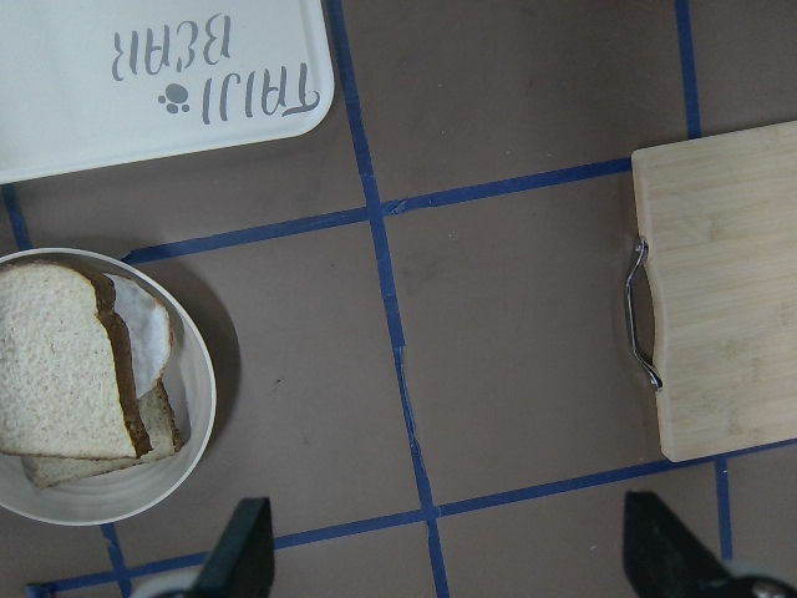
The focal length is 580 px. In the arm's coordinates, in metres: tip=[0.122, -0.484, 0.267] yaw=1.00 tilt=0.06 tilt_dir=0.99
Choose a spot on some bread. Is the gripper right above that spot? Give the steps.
Bread: at (67, 386)
Where the gripper would land: (397, 336)
Offset right in the image: about -0.221 m
Offset up in the image: about -0.019 m
Image right, in the arm's axes = (cos(yaw), sin(yaw)) = (cos(1.00), sin(1.00)) = (0.540, 0.841)
Image up, in the arm's axes = (-sin(yaw), cos(yaw)) = (-0.841, 0.540)
Move = offset right * image right + offset up * image up = -0.221 * (0.540, 0.841) + (-0.019) * (-0.841, 0.540) = (-0.103, -0.196) m
New position = tip + move = (0.122, -0.484) + (-0.103, -0.196) = (0.019, -0.680) m
Distance to move = sqrt((-0.103)^2 + (-0.196)^2) = 0.221 m
Lined up (within 0.02 m)? 0.221 >= 0.02, so no
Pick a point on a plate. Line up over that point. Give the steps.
Plate: at (117, 495)
Where the gripper would land: (397, 336)
Offset right in the image: about -0.209 m
Offset up in the image: about -0.109 m
Image right, in the arm's axes = (cos(yaw), sin(yaw)) = (cos(1.00), sin(1.00)) = (0.540, 0.841)
Image up, in the arm's axes = (-sin(yaw), cos(yaw)) = (-0.841, 0.540)
Move = offset right * image right + offset up * image up = -0.209 * (0.540, 0.841) + (-0.109) * (-0.841, 0.540) = (-0.021, -0.235) m
New position = tip + move = (0.122, -0.484) + (-0.021, -0.235) = (0.101, -0.719) m
Distance to move = sqrt((-0.021)^2 + (-0.235)^2) = 0.236 m
Lined up before the move (within 0.02 m)? 0.236 >= 0.02, so no
